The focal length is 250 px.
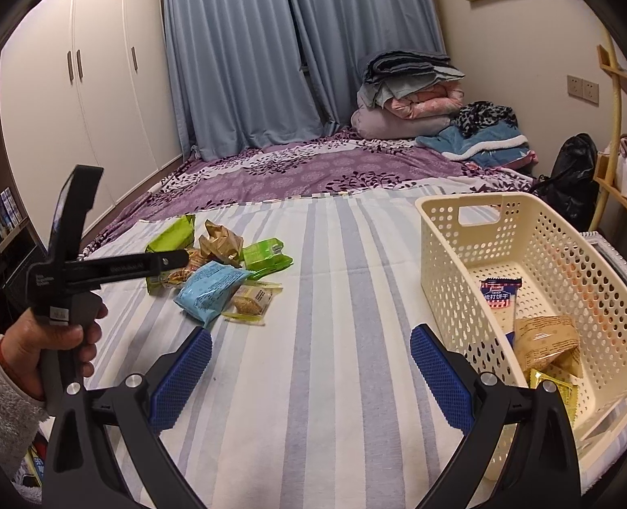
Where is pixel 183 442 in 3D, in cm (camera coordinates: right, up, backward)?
(-11.9, -17.3, -15.7)

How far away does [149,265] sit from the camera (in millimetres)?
163

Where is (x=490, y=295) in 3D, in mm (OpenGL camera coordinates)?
(194, -45, -221)

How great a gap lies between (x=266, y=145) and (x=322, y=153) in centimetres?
51.4

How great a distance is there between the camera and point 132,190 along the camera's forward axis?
1.003m

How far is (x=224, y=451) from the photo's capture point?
0.501ft

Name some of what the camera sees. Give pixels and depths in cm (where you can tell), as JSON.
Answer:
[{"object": "dark blue cracker pack", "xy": [499, 299], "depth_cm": 20.9}, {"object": "brown pack", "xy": [544, 342]}, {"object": "yellow pack", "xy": [566, 393]}, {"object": "cream basket", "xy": [441, 248], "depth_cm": 19.1}]

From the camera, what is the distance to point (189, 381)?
0.268ft

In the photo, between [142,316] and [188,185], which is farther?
[188,185]

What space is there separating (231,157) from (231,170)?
0.315m

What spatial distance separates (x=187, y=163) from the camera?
1.438 m

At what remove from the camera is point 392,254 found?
0.346 meters

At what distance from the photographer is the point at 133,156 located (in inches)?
38.79

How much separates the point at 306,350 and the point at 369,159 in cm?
97.3

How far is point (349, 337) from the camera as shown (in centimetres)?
24.7

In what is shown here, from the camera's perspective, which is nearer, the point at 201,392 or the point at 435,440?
the point at 435,440

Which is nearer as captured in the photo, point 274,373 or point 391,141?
point 274,373

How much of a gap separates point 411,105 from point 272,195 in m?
0.914
